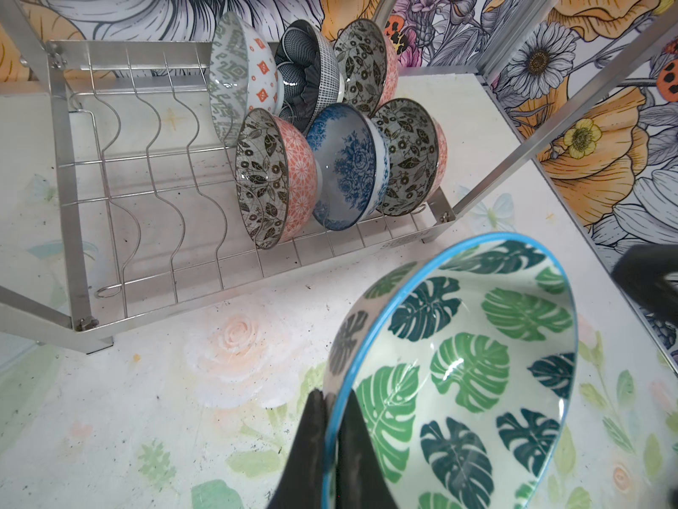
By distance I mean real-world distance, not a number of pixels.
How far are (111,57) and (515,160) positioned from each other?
0.438m

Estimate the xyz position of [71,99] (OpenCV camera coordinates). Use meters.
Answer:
(-0.305, -0.166, 0.312)

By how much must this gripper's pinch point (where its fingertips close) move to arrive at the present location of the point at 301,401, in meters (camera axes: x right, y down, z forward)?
(-0.034, 0.086, 0.187)

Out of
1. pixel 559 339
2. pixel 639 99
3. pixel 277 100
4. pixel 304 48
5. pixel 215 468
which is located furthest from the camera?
pixel 639 99

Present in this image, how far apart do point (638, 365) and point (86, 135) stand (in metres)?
0.778

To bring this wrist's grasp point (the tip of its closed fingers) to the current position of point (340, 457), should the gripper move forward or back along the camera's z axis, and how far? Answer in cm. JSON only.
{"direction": "back", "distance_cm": 2.6}

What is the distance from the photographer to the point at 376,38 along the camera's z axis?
32.8 centimetres

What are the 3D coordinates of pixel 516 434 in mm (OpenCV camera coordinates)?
(82, 78, 137)

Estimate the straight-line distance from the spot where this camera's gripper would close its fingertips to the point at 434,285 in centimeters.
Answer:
7.2

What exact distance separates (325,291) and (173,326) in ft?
0.516

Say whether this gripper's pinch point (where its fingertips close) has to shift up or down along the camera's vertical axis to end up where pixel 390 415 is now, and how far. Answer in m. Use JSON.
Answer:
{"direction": "down", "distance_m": 0.025}

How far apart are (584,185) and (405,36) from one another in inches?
16.83

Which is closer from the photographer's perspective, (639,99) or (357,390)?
(357,390)

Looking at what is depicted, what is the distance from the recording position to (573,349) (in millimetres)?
126

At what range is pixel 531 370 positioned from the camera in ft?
0.452

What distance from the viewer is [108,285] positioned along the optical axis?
270mm

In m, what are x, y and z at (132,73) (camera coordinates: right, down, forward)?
(-0.245, -0.201, 0.327)

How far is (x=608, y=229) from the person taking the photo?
538 millimetres

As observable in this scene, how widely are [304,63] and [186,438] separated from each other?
39.8 centimetres

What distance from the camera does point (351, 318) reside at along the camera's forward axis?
95mm

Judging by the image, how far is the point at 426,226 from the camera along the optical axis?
0.409 m

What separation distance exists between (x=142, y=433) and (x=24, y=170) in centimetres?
27.8

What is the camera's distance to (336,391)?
0.250ft

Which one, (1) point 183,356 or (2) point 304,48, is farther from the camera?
(2) point 304,48

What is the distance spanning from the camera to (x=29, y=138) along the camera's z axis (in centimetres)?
29.8

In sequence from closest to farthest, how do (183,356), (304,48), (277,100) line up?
(183,356)
(277,100)
(304,48)

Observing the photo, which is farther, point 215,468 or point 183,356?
point 183,356
